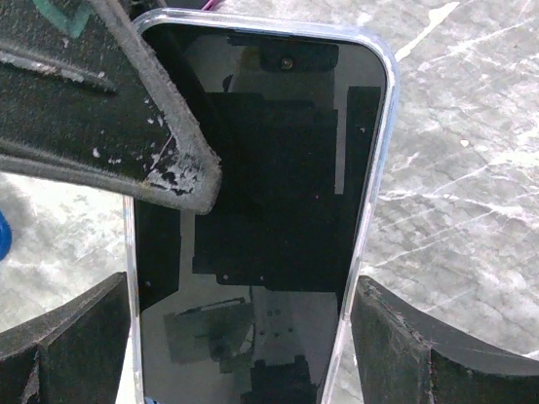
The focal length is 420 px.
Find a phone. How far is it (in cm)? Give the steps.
Location: (244, 270)
Endpoints: (125, 212), (365, 235)
Apparent span = √((365 - 125)² + (235 - 212)²) = 241 px
Physical span ≈ 7.4 cm
Depth = focal length × physical span / apparent span = 420 × 7.4 / 241 = 12.9 cm
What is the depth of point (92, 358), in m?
0.106
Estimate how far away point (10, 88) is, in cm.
9.2
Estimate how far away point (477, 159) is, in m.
0.254
